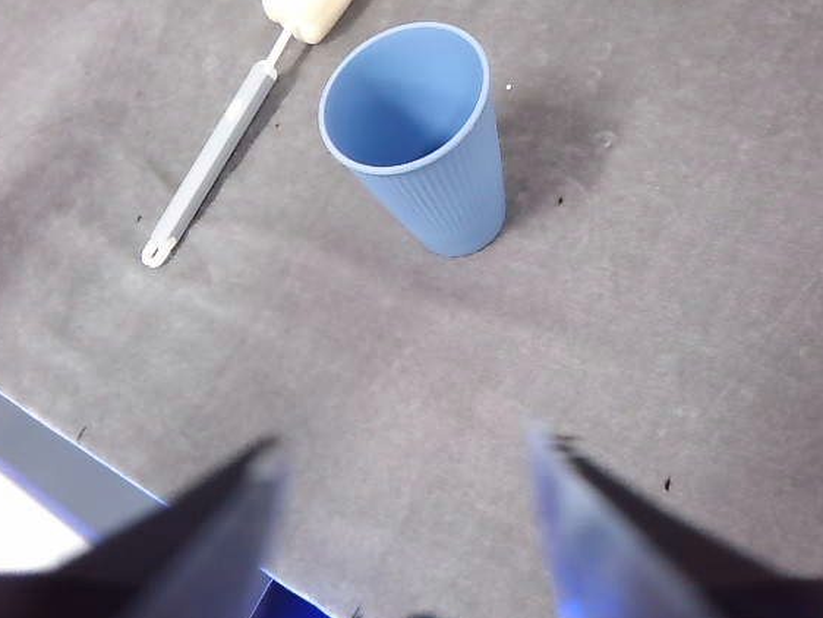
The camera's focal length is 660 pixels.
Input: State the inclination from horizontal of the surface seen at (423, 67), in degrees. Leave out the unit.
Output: 88
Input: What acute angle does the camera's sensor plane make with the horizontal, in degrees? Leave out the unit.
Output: 29
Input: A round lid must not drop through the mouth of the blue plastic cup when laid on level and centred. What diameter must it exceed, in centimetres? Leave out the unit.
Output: 7.7
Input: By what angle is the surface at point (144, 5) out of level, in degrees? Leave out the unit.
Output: 0
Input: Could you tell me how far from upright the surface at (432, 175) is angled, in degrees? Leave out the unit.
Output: 5
